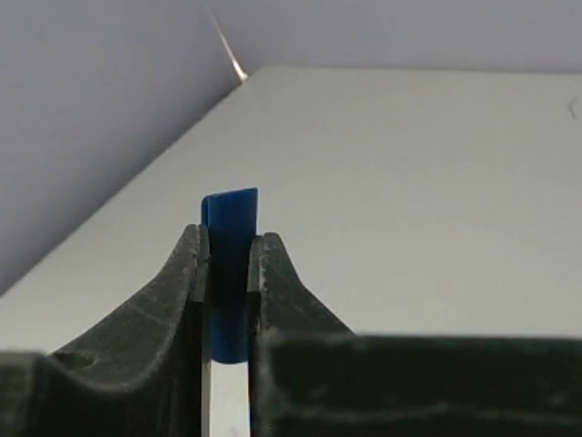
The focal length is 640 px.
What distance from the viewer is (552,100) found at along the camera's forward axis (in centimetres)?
62.8

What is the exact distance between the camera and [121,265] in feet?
2.232

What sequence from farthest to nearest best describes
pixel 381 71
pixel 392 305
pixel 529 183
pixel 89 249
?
pixel 381 71 → pixel 89 249 → pixel 529 183 → pixel 392 305

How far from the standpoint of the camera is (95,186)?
33.48 inches

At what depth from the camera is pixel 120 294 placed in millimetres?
643

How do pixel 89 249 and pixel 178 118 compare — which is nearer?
pixel 89 249

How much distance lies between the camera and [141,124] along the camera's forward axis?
2.900 ft

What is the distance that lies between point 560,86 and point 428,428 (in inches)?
26.74

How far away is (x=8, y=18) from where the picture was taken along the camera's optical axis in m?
0.719

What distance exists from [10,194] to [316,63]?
1.441 feet

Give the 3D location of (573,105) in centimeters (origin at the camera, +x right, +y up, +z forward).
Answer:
(27.0, 10.9, 60.9)

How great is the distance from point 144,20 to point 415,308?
58.1 cm

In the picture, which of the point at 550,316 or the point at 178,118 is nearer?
the point at 550,316

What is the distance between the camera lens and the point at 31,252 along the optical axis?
0.797 m

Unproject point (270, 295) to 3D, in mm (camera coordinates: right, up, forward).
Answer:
(-3, -12, 102)

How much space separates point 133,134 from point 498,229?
1.777ft

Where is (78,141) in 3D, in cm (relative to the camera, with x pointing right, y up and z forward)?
(-28.0, 10.2, 81.7)

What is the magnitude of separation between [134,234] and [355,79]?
0.339m

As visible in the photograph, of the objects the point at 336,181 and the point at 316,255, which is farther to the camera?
the point at 336,181

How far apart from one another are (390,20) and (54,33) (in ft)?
1.365

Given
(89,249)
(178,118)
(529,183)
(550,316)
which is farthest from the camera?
(178,118)

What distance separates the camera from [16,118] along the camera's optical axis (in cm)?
75.2

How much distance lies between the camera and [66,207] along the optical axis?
2.700 feet
